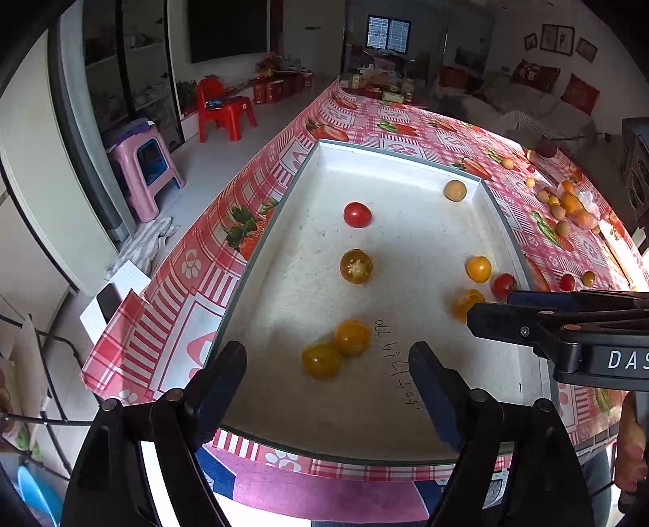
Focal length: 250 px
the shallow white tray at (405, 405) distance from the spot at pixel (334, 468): 54 mm.
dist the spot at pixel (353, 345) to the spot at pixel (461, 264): 131 mm.
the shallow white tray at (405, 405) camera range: 126 mm.
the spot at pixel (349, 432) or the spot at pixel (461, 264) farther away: The spot at pixel (461, 264).
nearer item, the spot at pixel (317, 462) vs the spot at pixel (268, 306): The spot at pixel (317, 462).
